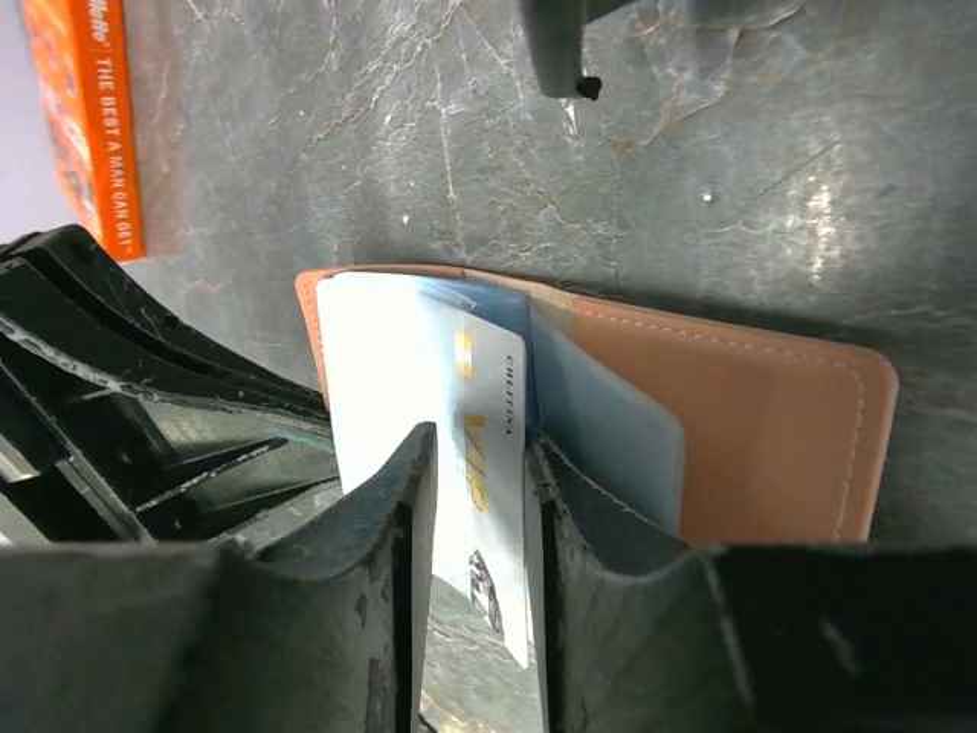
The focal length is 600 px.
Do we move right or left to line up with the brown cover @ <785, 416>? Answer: My answer: right.
